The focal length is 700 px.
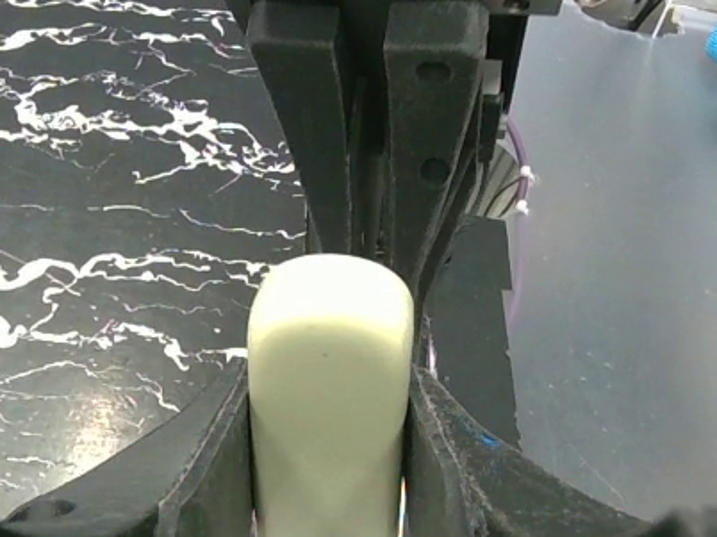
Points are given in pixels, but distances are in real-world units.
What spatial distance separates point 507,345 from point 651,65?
0.384 meters

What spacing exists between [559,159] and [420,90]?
0.458m

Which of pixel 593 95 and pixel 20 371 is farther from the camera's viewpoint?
pixel 593 95

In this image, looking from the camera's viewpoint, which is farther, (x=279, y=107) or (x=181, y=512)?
(x=279, y=107)

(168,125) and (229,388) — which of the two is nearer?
(229,388)

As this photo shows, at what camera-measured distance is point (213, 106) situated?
0.546 m

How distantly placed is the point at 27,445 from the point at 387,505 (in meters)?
0.316

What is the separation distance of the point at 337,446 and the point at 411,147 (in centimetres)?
8.9

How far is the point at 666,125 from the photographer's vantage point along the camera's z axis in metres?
0.648

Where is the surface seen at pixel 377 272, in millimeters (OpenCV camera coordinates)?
(3, 1, 120)

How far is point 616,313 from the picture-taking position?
512mm

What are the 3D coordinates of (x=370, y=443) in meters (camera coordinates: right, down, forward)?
(0.002, 0.030, 0.119)

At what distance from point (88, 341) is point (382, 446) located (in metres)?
0.340

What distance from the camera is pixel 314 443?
0.119m

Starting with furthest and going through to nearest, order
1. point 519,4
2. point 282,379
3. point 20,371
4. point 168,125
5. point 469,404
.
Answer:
point 168,125
point 469,404
point 20,371
point 519,4
point 282,379

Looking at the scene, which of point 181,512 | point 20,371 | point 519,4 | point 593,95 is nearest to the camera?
point 181,512

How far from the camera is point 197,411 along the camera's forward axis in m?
0.109

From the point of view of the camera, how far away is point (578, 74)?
2.186ft

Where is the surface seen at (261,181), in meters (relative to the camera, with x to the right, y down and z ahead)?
(-0.071, -0.064, 0.513)

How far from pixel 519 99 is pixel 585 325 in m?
0.229

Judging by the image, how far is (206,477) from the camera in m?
0.086

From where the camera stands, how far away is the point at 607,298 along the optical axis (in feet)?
1.699

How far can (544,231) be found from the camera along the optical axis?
543 mm
